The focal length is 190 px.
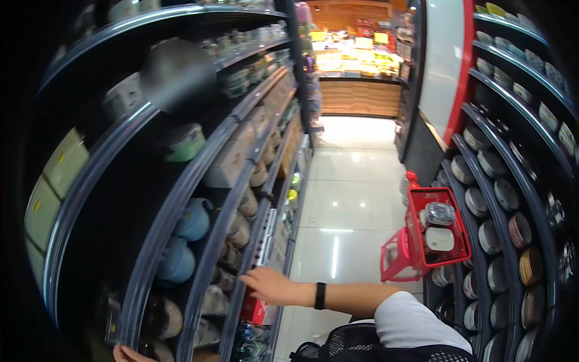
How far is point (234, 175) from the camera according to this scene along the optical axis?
2.429 feet

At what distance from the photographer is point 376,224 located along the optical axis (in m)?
1.870

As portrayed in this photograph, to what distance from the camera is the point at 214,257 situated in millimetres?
578

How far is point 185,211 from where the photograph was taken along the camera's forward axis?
0.559 meters

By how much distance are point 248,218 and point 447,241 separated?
1.140 meters

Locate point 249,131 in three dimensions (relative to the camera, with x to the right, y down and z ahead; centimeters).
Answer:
(-28.3, -29.3, 89.9)

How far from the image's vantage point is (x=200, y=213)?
0.580m

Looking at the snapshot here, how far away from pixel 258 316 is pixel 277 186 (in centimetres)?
95.7

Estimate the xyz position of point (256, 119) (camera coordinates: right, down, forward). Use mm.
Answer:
(-268, -379, 951)

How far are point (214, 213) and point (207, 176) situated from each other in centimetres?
15.3

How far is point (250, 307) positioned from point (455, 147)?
5.976 feet

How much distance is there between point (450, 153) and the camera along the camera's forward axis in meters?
1.111

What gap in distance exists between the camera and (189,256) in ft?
1.655

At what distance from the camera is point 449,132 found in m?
1.054

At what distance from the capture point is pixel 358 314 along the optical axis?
14.80 inches

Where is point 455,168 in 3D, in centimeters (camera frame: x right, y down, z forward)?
(109.8, -14.2, 101.8)

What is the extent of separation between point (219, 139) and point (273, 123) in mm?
619

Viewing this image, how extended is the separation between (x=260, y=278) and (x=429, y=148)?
1.729 meters
